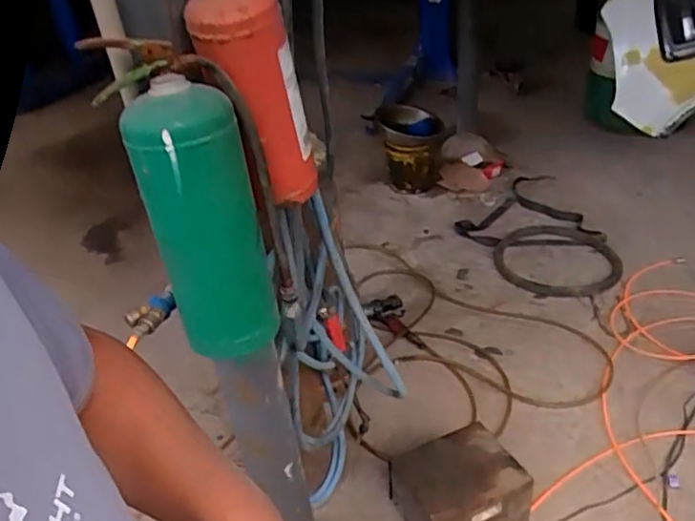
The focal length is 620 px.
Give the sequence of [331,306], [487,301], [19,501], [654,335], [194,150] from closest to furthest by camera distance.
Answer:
[19,501] → [194,150] → [331,306] → [654,335] → [487,301]

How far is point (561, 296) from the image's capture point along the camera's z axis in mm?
2386

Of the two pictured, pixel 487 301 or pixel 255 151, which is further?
pixel 487 301

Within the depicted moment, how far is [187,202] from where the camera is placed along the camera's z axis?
705 mm

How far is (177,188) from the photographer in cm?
69.6

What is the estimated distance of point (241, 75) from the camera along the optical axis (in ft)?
2.496

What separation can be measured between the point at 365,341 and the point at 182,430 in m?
1.182

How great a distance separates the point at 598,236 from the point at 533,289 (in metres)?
0.460

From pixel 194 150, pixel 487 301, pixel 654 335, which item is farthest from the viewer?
pixel 487 301

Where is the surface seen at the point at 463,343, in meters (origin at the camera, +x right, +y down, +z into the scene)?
(0.417, 0.297, 2.231)

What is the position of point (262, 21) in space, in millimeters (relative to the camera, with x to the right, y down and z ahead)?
(-98, -274, 711)

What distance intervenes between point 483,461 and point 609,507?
41.6 cm

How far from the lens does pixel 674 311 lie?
2.185 meters

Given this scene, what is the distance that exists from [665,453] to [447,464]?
26.86 inches

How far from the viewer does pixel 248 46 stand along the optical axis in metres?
0.732

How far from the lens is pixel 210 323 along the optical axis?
0.789m

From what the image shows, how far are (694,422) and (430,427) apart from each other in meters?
0.786

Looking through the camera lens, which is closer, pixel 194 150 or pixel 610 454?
pixel 194 150

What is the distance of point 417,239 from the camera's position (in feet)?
9.420

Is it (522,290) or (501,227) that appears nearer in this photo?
(522,290)

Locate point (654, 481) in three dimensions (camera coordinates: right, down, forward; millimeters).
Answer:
(860, 619, 1739)

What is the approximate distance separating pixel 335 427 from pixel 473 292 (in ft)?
3.217

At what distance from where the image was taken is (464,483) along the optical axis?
1.574 m
